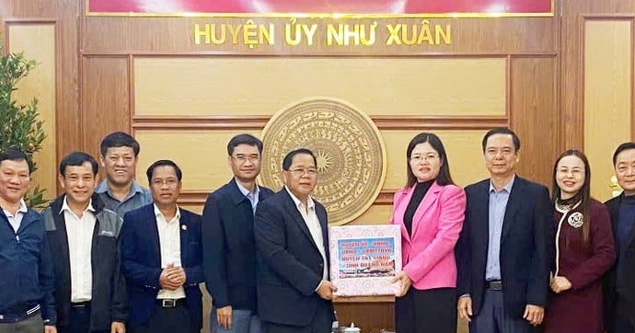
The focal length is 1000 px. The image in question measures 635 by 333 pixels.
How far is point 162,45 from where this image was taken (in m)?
6.21

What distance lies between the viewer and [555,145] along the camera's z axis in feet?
20.1

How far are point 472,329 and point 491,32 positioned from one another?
2116 millimetres

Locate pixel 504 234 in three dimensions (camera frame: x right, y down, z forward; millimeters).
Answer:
(901, 325, 4764)

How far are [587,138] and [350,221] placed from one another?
154 centimetres

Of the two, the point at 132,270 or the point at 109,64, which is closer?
the point at 132,270

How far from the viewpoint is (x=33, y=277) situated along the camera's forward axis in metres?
4.53

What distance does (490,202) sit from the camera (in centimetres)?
485

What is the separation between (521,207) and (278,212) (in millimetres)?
1168

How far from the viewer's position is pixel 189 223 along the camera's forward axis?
503 cm

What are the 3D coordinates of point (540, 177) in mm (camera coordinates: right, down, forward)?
(1381, 66, 6133)

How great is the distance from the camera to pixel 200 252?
5.03m

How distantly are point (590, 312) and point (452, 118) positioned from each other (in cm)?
186

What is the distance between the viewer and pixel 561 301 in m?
4.73

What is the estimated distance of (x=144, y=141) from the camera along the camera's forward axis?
6.17 metres

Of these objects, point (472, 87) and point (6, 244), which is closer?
point (6, 244)

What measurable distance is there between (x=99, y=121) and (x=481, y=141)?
92.8 inches

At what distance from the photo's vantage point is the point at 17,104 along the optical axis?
6049 millimetres

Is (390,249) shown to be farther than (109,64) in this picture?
No

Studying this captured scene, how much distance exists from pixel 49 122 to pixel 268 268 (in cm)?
202

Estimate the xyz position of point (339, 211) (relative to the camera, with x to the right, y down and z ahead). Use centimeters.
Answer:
(14, 28, 619)
